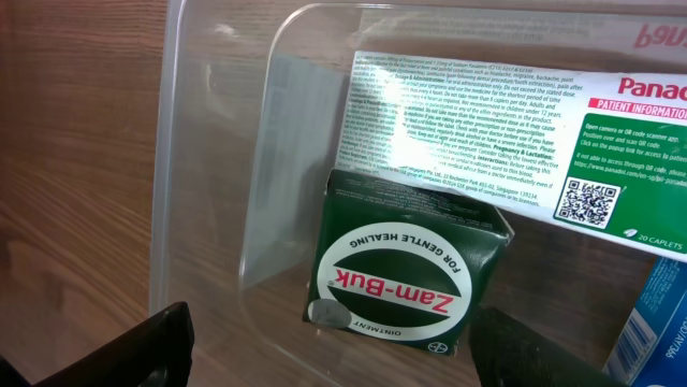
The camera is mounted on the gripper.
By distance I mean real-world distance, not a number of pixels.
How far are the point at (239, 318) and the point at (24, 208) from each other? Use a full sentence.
Going straight from the point at (239, 318) to the point at (24, 208) covers 31.3 cm.
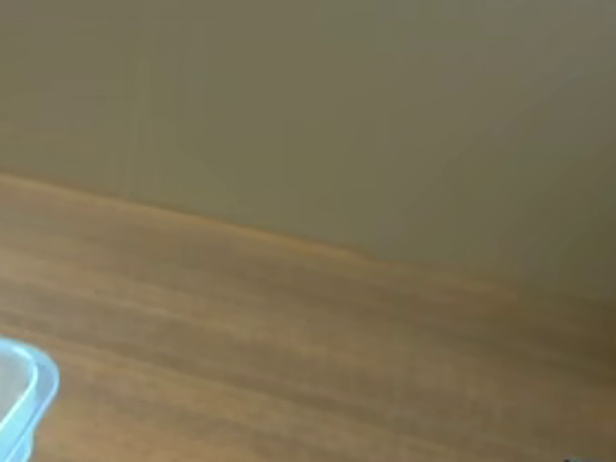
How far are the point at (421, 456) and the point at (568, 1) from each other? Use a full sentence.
Going straight from the point at (421, 456) to the point at (568, 1) covers 34.7 cm.
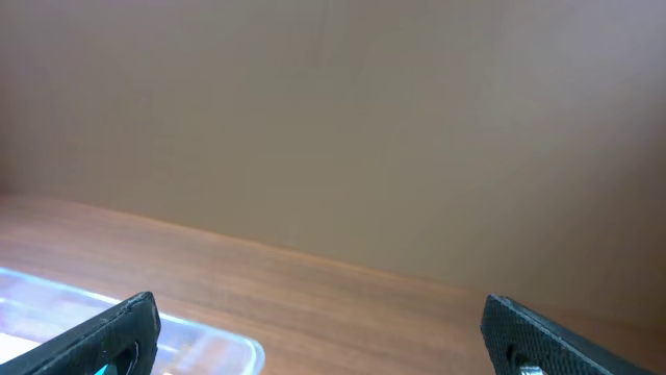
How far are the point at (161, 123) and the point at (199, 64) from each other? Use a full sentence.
Going straight from the point at (161, 123) to the point at (199, 64) covers 15.3 cm.
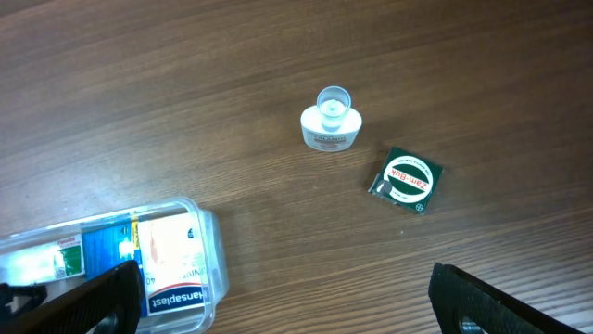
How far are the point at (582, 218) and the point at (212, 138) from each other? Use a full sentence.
Going straight from the point at (582, 218) to the point at (212, 138) covers 47.5 cm.
